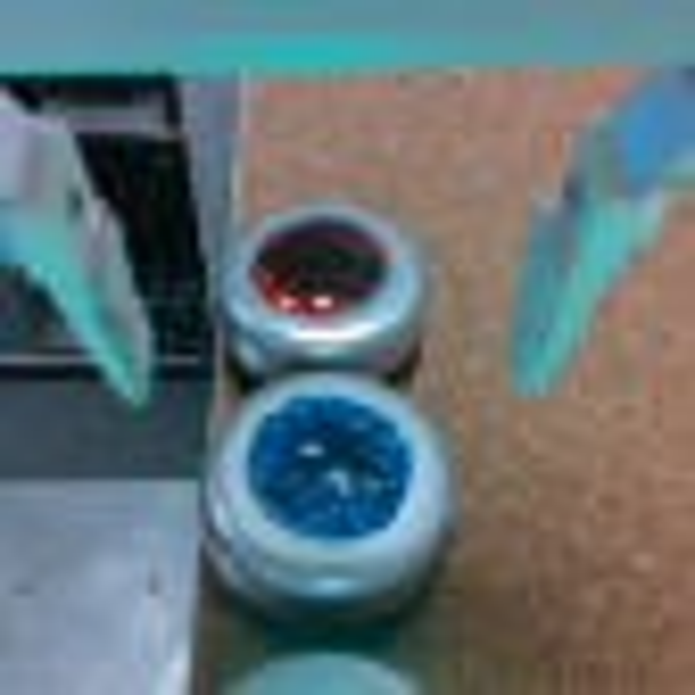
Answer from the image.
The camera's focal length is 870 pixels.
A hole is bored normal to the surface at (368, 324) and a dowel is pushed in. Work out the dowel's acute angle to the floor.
63°
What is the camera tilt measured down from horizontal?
51°
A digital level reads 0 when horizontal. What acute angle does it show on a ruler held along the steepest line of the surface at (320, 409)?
16°
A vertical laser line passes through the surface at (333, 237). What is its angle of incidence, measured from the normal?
1°
